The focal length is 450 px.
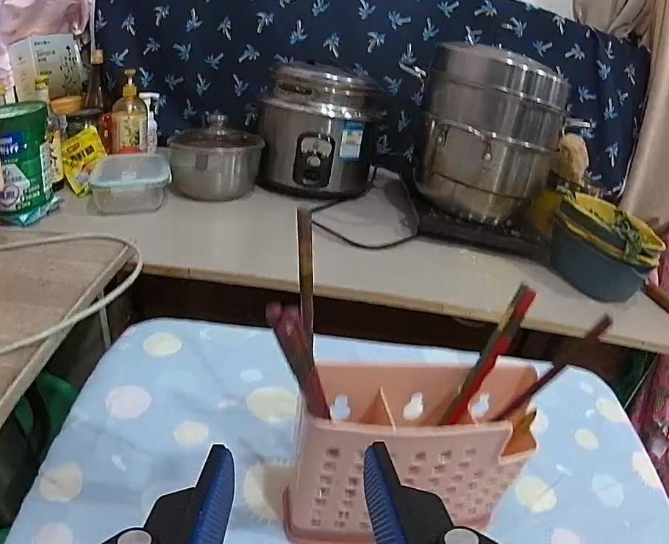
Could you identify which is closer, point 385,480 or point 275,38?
point 385,480

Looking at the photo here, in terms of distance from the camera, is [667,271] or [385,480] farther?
[667,271]

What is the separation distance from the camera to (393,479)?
98 mm

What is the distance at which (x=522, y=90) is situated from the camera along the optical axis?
0.692m

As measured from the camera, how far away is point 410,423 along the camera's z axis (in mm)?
339

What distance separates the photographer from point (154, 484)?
0.337 m

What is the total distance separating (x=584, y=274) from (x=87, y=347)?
877mm

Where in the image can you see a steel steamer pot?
(495,132)

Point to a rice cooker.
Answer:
[318,132]

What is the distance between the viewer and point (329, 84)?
803 mm

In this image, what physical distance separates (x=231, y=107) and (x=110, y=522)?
1.029 m

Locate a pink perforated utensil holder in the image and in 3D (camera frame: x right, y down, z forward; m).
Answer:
(406,456), at (0.048, 0.115, 0.267)

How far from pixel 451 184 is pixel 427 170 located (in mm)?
59

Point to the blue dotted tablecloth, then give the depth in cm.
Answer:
(164, 419), 40.6 cm

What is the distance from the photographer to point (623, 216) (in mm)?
699

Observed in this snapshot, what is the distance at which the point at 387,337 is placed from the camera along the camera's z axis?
2.291ft

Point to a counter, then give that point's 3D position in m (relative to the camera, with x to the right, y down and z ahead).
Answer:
[370,259], at (0.056, -0.020, 0.712)

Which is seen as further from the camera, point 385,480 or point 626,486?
point 626,486

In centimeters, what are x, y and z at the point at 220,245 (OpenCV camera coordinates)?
(-17.3, -4.2, 67.9)

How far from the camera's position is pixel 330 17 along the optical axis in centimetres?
96.4

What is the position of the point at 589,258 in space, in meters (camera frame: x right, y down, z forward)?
(0.463, -0.039, 0.728)

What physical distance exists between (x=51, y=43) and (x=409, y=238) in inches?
36.81
